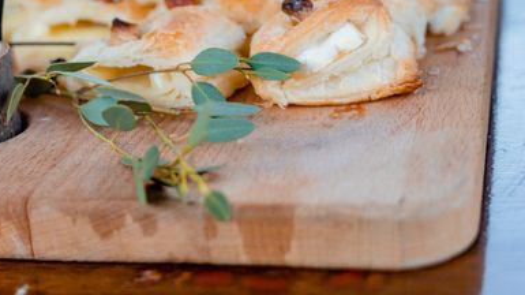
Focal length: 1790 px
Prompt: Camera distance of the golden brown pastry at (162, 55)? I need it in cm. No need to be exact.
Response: It's roughly 79 cm from the lens.

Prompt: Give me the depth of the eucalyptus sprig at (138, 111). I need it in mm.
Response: About 779 mm from the camera.

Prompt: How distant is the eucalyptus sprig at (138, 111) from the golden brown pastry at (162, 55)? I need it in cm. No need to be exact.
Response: Looks like 3 cm.

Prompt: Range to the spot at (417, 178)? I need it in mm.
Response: About 690 mm.

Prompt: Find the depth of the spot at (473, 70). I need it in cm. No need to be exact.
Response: About 80 cm.

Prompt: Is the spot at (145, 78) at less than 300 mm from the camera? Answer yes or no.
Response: No

